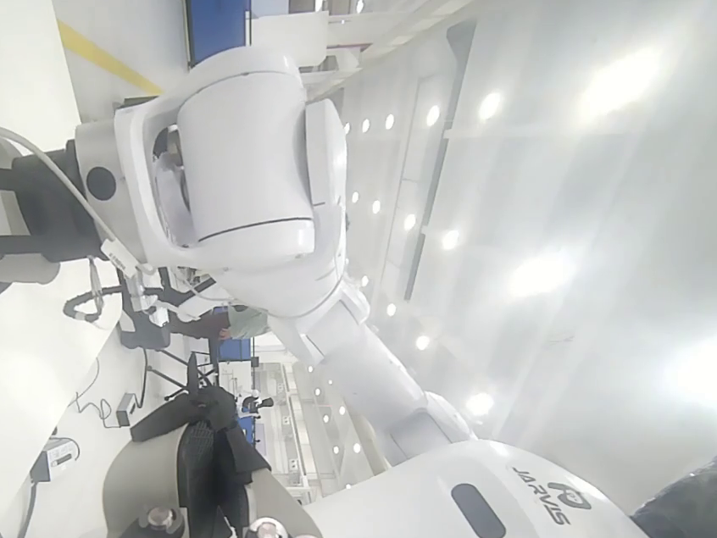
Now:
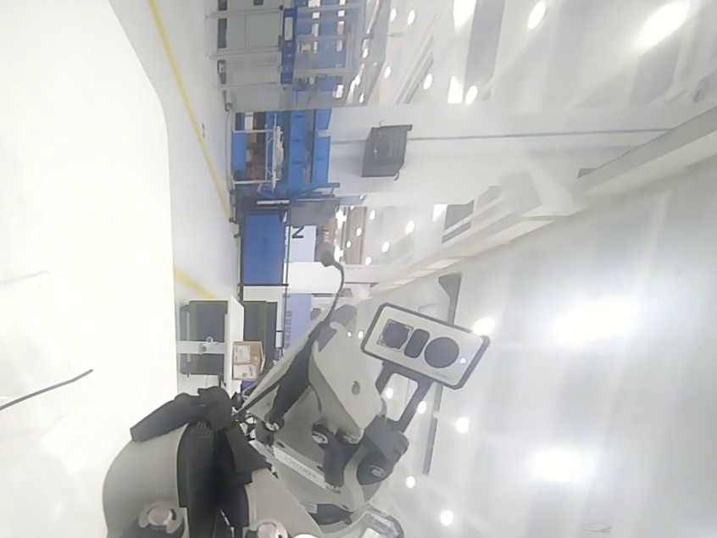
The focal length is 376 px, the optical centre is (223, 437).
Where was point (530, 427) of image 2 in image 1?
[520, 234]
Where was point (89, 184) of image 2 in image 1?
out of view
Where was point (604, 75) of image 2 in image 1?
out of view
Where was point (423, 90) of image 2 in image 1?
out of view
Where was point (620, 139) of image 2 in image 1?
out of view
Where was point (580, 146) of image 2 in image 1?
out of view
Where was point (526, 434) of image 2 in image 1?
[514, 243]
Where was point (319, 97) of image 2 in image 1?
out of view
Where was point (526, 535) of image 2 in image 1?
[494, 351]
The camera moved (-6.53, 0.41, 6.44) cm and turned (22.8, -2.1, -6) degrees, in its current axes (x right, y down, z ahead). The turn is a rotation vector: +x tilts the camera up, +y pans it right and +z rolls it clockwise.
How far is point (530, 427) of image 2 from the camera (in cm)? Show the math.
Same point in image 1: (520, 234)
Lens distortion: small
With the camera's turn undone = (520, 234) rotated by (-22.8, 2.1, 6) degrees = (521, 426)
Shift in x = 521 − 530 = -9 px, too small to triangulate
Depth by eye ≈ 459.6 cm
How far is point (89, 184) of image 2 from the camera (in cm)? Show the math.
Same point in image 1: out of view, so can't triangulate
Depth by eye ≈ 38.3 cm
